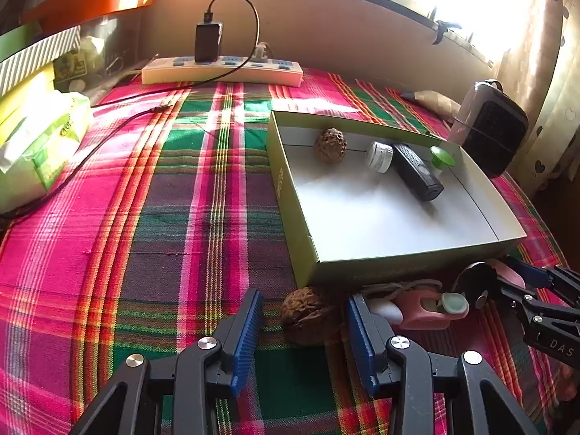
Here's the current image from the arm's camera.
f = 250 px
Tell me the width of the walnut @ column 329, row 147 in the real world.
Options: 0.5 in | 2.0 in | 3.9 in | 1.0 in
1.0 in
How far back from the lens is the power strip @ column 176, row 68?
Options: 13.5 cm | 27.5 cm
27.5 cm
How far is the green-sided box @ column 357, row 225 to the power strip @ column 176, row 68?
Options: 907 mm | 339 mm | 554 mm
339 mm
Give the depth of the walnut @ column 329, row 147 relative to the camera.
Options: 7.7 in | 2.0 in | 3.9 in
7.7 in
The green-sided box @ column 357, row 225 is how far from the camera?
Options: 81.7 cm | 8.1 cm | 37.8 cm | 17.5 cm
17.5 cm
